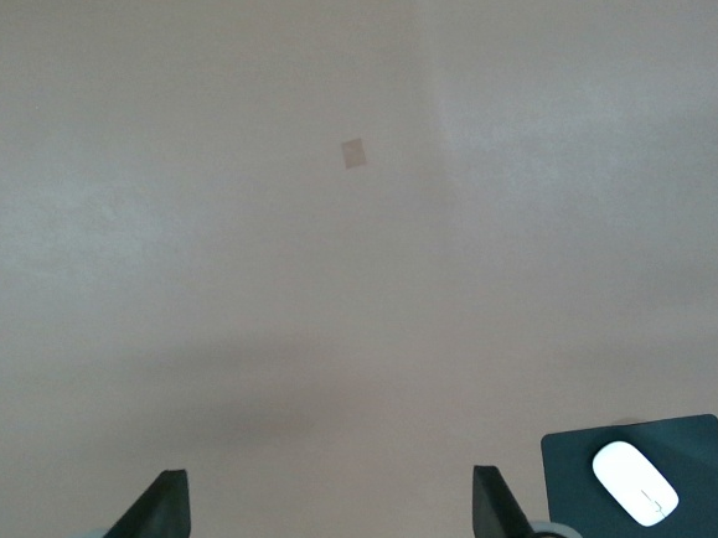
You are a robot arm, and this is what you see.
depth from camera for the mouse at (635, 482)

about 542 mm

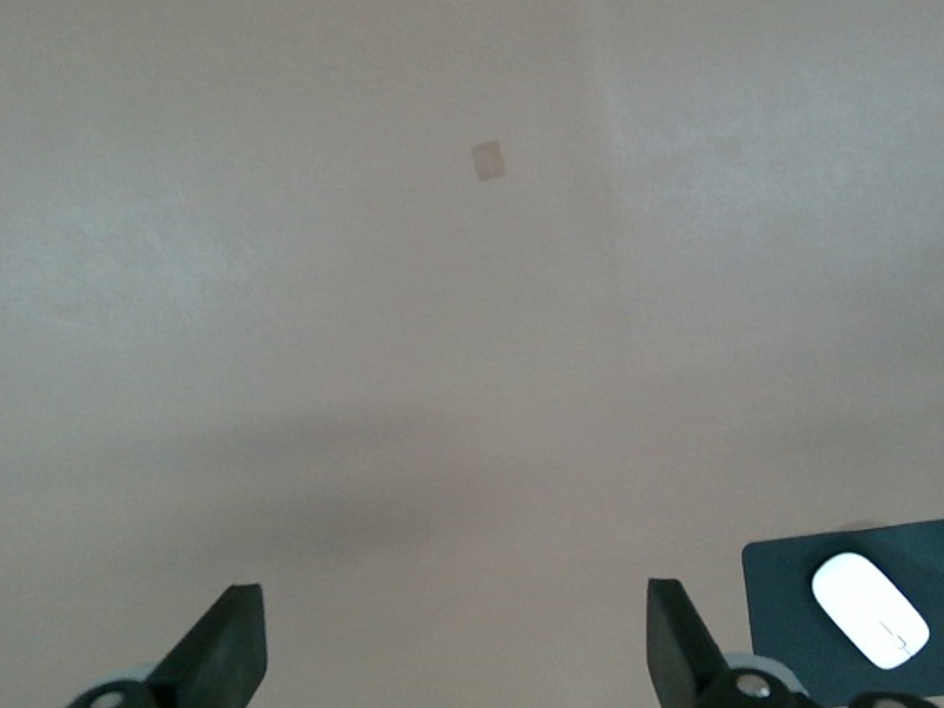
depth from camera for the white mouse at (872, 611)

about 537 mm

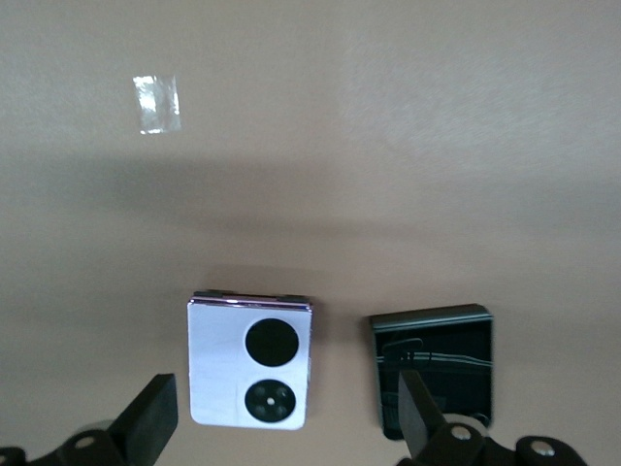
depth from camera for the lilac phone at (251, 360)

about 228 mm

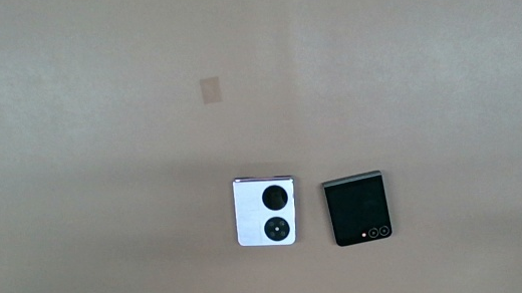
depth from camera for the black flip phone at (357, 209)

about 474 mm

